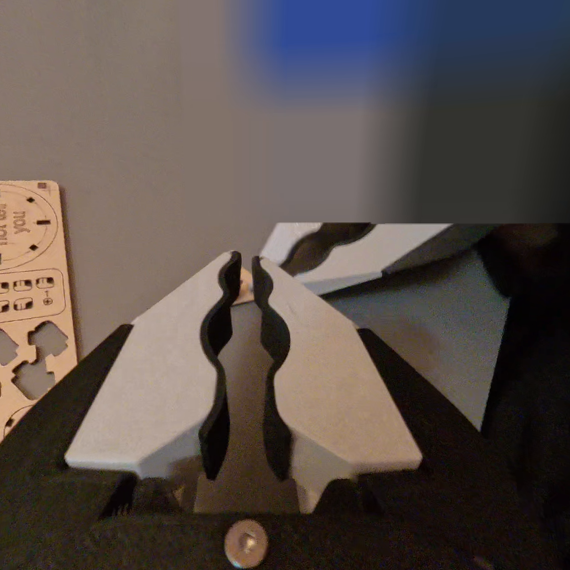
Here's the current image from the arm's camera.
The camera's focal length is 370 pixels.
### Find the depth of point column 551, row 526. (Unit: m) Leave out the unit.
0.183

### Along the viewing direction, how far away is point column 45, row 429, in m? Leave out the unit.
0.065

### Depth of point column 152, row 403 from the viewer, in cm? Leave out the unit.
7.2

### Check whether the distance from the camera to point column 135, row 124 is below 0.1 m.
no

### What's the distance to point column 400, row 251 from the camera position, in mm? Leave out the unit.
181

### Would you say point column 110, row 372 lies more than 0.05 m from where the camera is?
yes

